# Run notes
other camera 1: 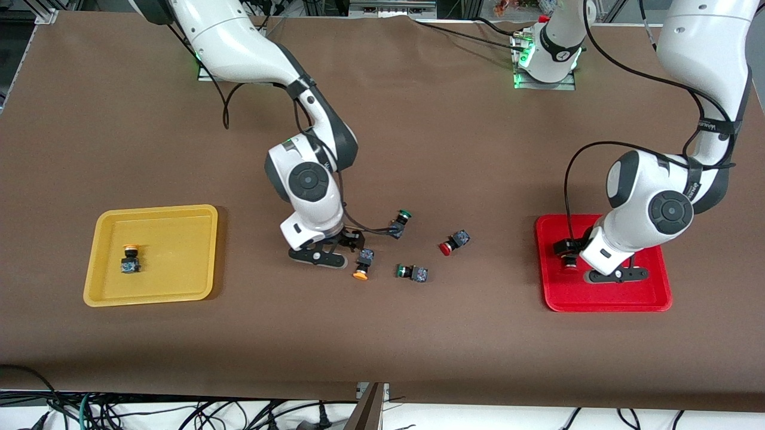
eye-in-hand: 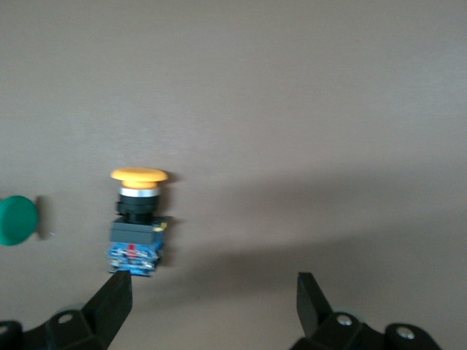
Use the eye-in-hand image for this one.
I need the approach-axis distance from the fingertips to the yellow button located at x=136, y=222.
49 millimeters
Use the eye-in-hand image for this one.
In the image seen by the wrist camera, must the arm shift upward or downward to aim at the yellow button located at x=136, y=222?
up
